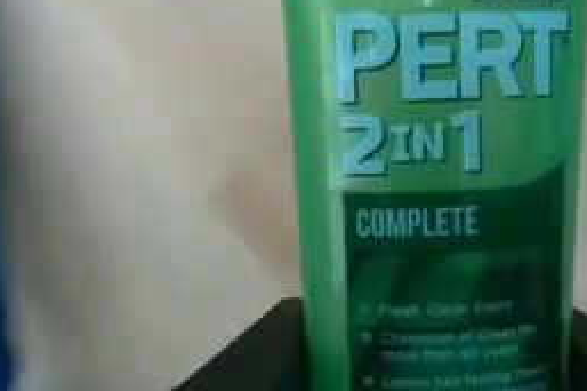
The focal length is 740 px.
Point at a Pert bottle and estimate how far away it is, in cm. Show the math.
Pixel: (437, 179)
Opposite edges: (295, 166), (576, 166)
Size in pixels = 576 − 295 = 281 px
Actual size ≈ 3.3 cm
Distance from the camera = focal length × actual size / size in pixels = 740 × 3.3 / 281 = 8.7 cm
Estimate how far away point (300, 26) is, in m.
0.086
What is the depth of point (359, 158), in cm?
8.4
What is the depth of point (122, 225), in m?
0.146
